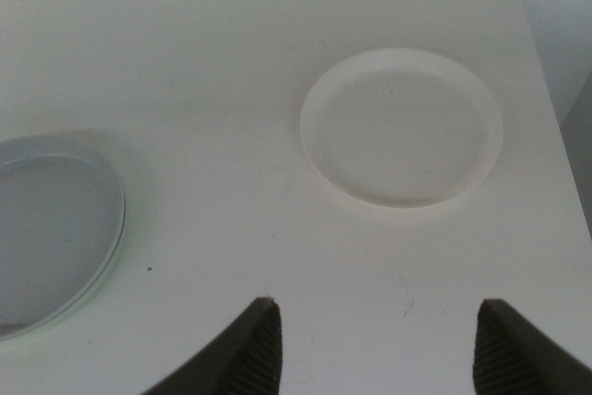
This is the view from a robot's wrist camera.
Laterally, the shallow round white bowl at pixel <401, 126> lies away from the gripper tips by 0.04 meters right.
The lateral offset of the grey-blue bowl at pixel <50, 239> from the gripper fingertips is 0.27 meters left.
The approach depth from the fingertips to the shallow round white bowl at pixel <401, 126> is about 0.37 meters.
